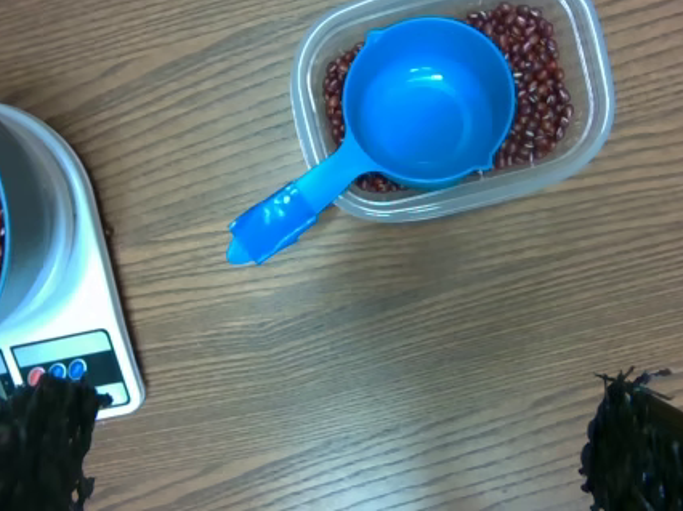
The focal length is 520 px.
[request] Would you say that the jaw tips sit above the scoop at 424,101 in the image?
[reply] no
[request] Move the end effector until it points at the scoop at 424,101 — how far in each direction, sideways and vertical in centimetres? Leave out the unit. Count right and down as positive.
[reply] [4.4, -0.7]
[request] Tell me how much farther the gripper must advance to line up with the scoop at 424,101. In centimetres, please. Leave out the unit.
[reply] 23.6
